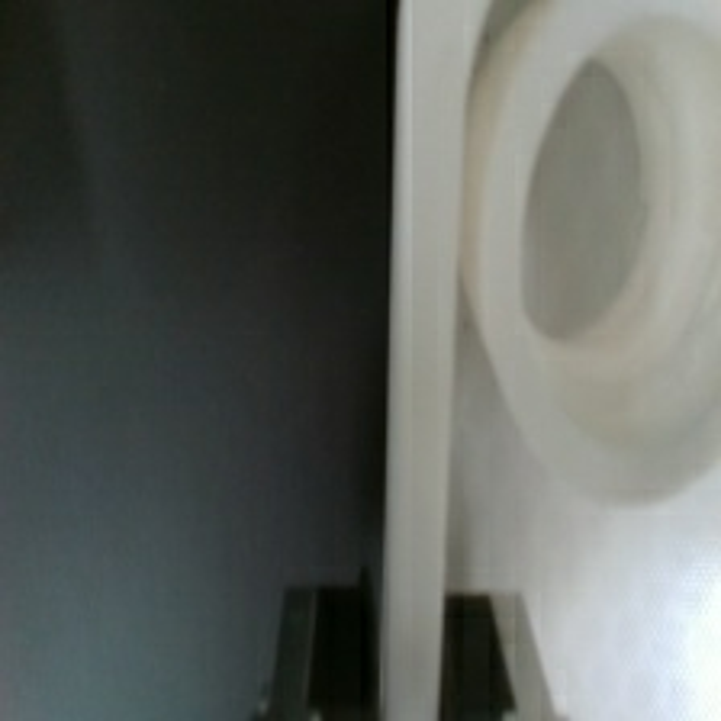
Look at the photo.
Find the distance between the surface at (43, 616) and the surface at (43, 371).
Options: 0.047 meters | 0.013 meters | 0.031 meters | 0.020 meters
0.031 meters
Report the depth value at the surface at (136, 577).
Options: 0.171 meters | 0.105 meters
0.105 meters
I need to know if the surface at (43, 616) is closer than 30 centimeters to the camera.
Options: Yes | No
Yes
